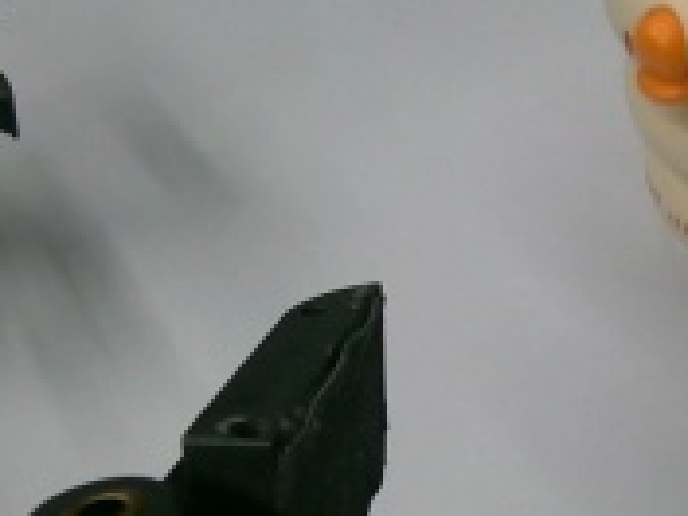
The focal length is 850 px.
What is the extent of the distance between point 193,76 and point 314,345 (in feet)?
1.226

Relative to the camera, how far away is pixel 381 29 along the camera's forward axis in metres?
0.398

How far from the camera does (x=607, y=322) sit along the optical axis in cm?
24.5

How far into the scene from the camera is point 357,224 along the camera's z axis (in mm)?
322

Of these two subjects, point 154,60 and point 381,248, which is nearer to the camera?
point 381,248

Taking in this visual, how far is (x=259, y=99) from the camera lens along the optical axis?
404 mm

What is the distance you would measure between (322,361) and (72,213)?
346 millimetres

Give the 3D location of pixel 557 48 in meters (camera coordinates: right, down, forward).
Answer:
(0.086, -0.085, 0.335)

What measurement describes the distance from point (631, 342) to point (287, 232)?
148 mm

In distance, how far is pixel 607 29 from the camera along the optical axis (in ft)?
1.078

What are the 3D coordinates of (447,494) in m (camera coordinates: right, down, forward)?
(0.029, 0.066, 0.236)

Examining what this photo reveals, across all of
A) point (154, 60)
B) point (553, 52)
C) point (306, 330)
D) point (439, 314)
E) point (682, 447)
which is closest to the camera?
point (306, 330)

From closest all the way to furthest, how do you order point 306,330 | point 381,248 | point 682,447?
point 306,330
point 682,447
point 381,248

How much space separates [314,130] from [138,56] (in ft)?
0.485

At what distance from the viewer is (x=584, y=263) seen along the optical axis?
0.262 m

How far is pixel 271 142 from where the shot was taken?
0.378m

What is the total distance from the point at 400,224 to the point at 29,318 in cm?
16.0

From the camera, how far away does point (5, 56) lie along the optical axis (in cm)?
53.8

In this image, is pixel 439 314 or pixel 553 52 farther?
pixel 553 52

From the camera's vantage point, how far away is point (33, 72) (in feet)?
1.675

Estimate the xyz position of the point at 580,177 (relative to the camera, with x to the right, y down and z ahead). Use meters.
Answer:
(0.081, -0.028, 0.286)

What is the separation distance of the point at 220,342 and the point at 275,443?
0.249 m
